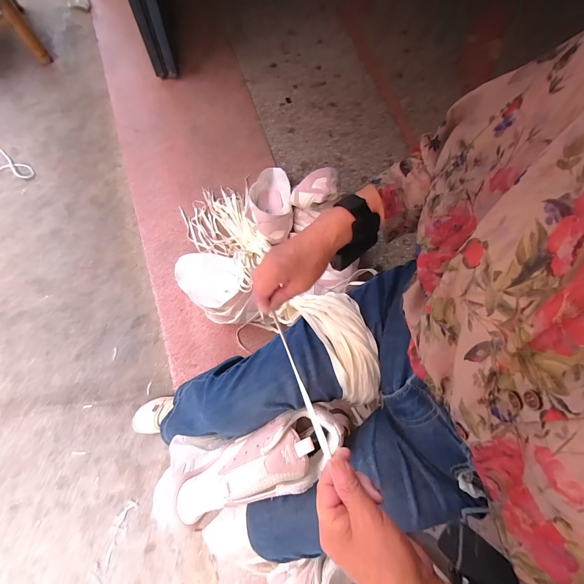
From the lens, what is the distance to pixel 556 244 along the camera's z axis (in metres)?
0.162

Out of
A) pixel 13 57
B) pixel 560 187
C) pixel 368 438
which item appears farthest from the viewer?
pixel 13 57

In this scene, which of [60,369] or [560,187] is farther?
[60,369]

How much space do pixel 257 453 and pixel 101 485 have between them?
0.656 metres

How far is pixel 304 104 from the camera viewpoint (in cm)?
114.2

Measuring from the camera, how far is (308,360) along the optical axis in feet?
1.296

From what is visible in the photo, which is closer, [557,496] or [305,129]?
[557,496]

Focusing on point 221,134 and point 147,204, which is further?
point 221,134

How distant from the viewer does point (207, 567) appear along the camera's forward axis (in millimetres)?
718

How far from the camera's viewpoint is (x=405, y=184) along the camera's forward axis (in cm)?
31.1

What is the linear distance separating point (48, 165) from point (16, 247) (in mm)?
323

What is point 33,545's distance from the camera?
71.1 centimetres

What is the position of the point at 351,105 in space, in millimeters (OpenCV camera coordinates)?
(246, -775, 1162)

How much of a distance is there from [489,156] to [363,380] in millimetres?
299

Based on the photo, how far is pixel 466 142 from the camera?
10.18 inches

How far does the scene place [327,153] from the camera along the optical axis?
1.075 metres

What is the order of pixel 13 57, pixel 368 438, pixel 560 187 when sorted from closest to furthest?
pixel 560 187 → pixel 368 438 → pixel 13 57

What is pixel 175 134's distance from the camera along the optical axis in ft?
3.392

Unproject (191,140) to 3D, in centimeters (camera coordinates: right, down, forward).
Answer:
(-37.5, -56.1, 103.8)

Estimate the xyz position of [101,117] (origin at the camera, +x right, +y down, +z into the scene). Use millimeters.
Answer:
(-689, -633, 1015)

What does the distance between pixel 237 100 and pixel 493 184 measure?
1.125 meters

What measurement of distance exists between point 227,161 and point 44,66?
2.756 feet

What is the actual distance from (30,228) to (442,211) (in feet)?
4.025
